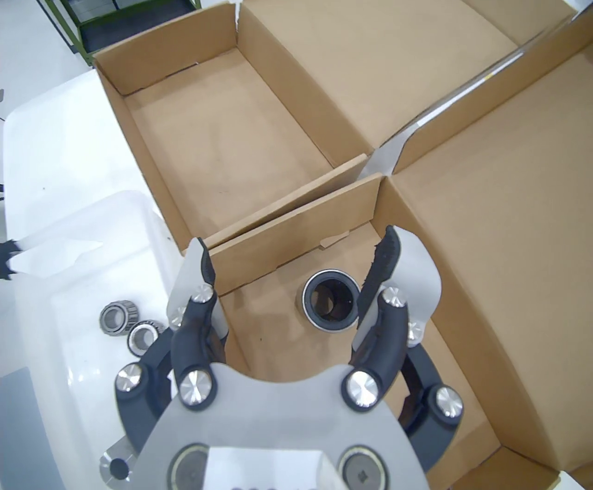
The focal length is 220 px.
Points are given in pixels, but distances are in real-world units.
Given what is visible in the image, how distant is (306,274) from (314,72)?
23.3cm

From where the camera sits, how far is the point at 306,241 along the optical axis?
235 mm

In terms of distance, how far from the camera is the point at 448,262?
188 mm

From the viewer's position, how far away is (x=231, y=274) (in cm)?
22.2

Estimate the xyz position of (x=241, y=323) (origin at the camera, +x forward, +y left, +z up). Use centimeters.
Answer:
(23.9, 5.4, -9.7)

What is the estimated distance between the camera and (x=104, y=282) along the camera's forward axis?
25.2 centimetres

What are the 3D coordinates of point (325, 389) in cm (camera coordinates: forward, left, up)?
(5.7, -0.9, -4.1)

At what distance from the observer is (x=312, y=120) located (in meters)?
0.28

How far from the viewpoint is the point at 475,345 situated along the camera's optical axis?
0.633 ft

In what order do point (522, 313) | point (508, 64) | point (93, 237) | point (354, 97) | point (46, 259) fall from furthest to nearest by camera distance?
point (46, 259) > point (354, 97) > point (93, 237) > point (522, 313) > point (508, 64)

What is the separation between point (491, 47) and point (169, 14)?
1.52 meters

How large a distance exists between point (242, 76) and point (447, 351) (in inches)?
17.92

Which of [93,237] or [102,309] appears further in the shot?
[102,309]

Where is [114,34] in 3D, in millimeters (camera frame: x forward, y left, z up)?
(1021, 898, 1018)

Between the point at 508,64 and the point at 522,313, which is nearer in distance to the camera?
the point at 508,64

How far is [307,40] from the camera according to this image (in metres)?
0.26

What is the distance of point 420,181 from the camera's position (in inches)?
7.84

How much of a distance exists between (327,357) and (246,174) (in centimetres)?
23.6

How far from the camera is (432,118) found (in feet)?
0.50

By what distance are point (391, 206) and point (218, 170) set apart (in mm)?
215

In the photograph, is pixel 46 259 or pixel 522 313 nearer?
pixel 522 313

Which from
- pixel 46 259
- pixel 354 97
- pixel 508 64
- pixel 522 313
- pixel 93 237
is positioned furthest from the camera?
pixel 46 259

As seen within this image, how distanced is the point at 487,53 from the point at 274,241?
29.6 centimetres
